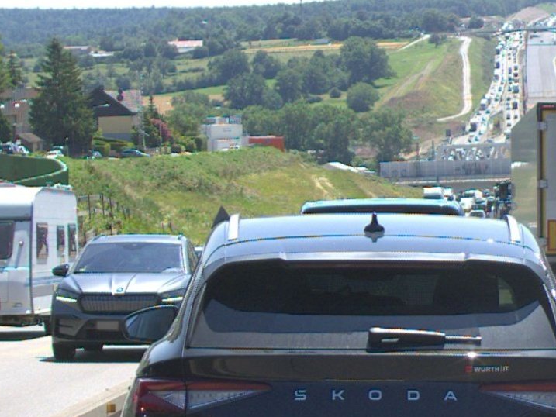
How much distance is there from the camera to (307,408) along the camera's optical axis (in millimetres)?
8453

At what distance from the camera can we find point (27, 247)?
4247cm

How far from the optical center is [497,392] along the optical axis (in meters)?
8.37

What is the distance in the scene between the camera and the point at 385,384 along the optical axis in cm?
840

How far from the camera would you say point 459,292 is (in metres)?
8.79

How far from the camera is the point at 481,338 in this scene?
849cm

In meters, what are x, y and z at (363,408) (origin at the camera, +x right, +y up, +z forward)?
(0.27, -0.63, 8.41)

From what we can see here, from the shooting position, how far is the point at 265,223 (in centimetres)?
1006

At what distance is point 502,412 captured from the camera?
8365 mm

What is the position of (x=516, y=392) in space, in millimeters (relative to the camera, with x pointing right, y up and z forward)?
(757, -580, 8393)

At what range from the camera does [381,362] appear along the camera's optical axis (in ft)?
27.7
